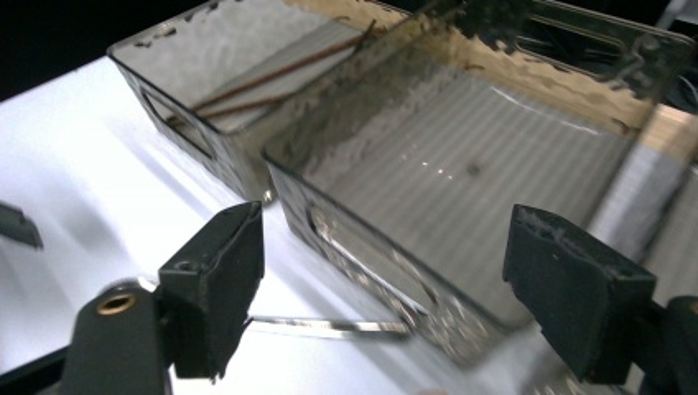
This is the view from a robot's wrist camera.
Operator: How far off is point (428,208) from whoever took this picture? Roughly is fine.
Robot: 26 cm
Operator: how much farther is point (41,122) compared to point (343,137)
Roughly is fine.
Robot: 9 cm
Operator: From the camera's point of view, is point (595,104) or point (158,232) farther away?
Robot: point (595,104)
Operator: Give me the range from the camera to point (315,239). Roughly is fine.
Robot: 22 cm
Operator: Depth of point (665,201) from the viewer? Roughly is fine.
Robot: 25 cm
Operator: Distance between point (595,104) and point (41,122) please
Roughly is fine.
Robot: 51 cm
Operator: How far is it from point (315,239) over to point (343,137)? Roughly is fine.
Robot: 8 cm
